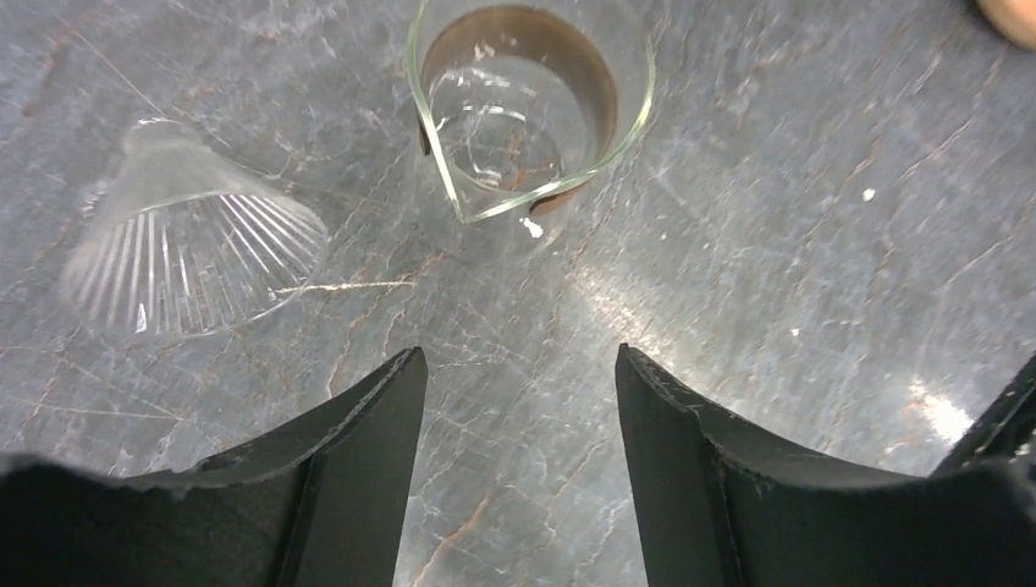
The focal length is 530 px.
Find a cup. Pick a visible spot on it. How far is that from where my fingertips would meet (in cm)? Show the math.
Where the fingertips would meet: at (520, 361), depth ≈ 14.9 cm
Cup: at (199, 251), depth ≈ 25.8 cm
Forward = object depth − fingertip depth = 25.8 − 14.9 = 10.9 cm
Right of the fingertips ≈ -15.9 cm
Down from the fingertips ≈ -4.0 cm
Straight-line distance = √(forward² + right² + down²) = √(10.9² + (-15.9)² + (-4.0)²) = 19.7 cm
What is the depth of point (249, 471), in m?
0.069
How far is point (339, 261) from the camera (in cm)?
26.8
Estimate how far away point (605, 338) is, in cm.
28.8
